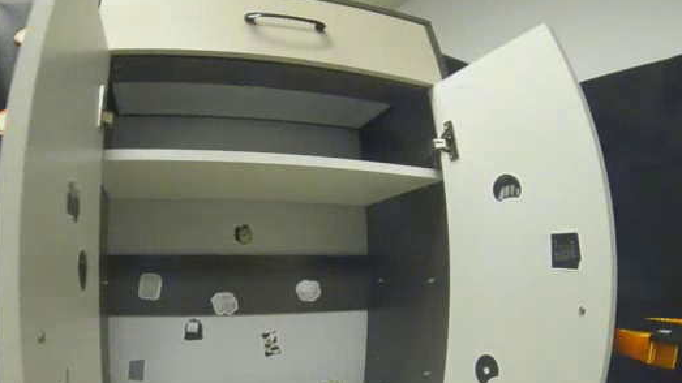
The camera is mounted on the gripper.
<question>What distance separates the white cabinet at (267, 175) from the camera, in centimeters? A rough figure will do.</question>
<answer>Looks like 56 cm.</answer>
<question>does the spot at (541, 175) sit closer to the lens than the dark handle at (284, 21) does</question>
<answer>yes</answer>
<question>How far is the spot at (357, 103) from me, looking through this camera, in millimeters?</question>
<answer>The spot at (357, 103) sits about 713 mm away.</answer>
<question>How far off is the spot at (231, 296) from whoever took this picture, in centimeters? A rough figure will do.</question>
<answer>Estimated at 67 cm.</answer>
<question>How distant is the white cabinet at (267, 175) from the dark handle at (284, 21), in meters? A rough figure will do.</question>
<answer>0.25 m</answer>
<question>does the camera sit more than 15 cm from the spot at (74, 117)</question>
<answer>yes</answer>
